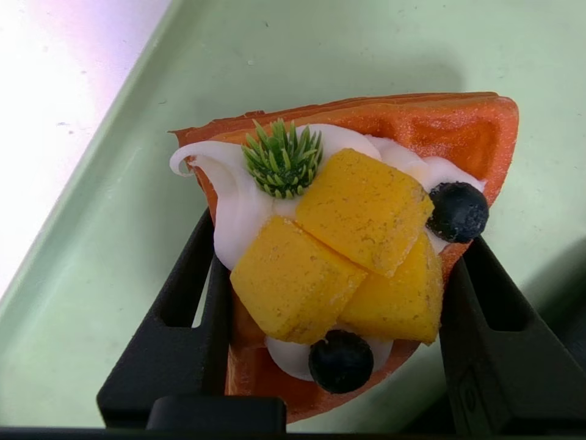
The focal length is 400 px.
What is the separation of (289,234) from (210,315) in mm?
25

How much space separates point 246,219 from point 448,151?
0.05 m

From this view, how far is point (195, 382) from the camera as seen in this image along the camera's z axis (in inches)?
2.81

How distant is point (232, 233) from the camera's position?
0.09 meters

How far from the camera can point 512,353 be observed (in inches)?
2.95

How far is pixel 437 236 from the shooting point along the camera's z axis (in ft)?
0.29

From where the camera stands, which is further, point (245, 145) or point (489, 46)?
point (489, 46)

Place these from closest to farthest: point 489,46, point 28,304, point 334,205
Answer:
point 334,205
point 489,46
point 28,304

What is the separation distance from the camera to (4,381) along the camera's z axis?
5.78 inches

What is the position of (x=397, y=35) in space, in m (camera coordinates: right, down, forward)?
(0.032, -0.057, 0.123)

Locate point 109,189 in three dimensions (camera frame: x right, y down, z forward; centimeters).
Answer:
(-6.3, -1.0, 13.5)

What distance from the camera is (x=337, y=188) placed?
3.18 inches

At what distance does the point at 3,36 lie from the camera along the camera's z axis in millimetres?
135

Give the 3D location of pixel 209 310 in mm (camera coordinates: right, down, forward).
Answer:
(-19, 20, 88)

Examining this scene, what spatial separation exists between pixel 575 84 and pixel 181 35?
0.12m

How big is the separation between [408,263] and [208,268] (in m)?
0.06

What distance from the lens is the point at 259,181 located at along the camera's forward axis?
8.7 centimetres

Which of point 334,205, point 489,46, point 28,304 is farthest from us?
point 28,304

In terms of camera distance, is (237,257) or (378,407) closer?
(237,257)

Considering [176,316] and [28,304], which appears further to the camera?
[28,304]

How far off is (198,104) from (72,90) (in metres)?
0.04

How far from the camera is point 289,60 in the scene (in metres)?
0.13
